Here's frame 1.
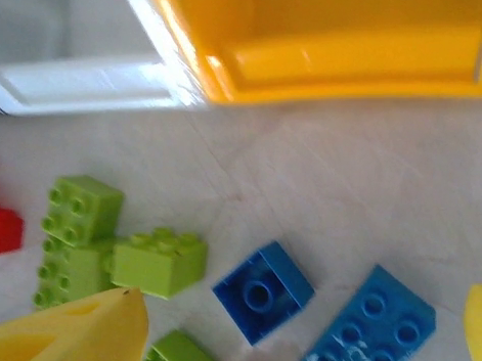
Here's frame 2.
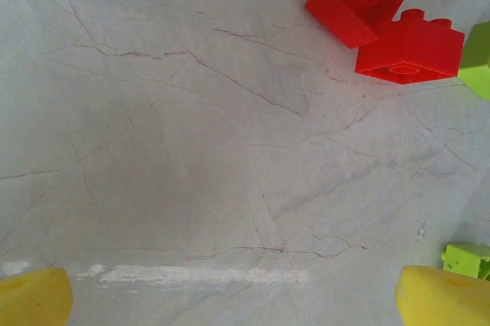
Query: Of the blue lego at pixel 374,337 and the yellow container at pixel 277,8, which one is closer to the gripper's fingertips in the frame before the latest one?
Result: blue lego
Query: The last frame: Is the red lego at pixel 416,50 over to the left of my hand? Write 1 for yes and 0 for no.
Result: 0
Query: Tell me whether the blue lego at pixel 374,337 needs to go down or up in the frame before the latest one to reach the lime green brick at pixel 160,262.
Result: up
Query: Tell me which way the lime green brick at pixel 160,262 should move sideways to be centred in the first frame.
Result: right
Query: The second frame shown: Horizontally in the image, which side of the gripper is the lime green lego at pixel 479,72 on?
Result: right
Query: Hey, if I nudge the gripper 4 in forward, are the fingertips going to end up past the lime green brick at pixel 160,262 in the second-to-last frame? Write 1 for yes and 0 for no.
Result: 1
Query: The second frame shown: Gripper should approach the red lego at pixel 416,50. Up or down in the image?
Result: up
